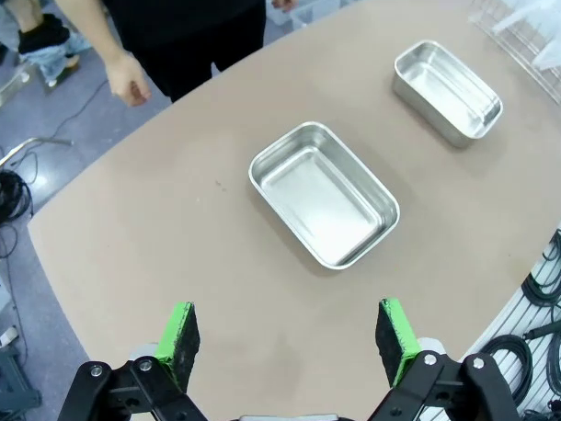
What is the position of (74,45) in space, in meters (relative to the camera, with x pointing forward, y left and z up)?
(1.593, 1.258, 1.019)

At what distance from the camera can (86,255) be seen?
0.448 metres

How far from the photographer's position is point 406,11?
22.68 inches

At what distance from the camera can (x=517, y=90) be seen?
52.2cm

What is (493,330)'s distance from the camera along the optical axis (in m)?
0.520

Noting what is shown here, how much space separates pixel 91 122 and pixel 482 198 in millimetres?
1742

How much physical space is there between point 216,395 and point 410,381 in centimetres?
38.6

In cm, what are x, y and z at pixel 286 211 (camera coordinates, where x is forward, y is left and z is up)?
(45.8, -0.8, -0.2)

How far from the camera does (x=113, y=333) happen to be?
16.30 inches

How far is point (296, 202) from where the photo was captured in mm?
462

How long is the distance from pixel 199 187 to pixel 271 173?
10.7 cm

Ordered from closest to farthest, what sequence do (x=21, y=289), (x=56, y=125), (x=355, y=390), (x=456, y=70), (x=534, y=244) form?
1. (x=355, y=390)
2. (x=534, y=244)
3. (x=456, y=70)
4. (x=21, y=289)
5. (x=56, y=125)

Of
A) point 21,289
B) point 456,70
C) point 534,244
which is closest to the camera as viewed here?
point 534,244

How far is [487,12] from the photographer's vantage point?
0.588m

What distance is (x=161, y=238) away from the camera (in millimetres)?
453

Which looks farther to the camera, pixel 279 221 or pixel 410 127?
pixel 410 127

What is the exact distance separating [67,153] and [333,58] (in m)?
1.518

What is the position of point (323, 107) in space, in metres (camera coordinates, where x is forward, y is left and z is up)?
(0.506, -0.067, 0.163)

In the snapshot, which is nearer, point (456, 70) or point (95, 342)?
point (95, 342)

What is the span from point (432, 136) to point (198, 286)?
0.422 meters

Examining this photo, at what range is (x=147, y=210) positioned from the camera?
0.466 meters

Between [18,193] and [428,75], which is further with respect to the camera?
[18,193]

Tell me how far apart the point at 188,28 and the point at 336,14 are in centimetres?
30.2
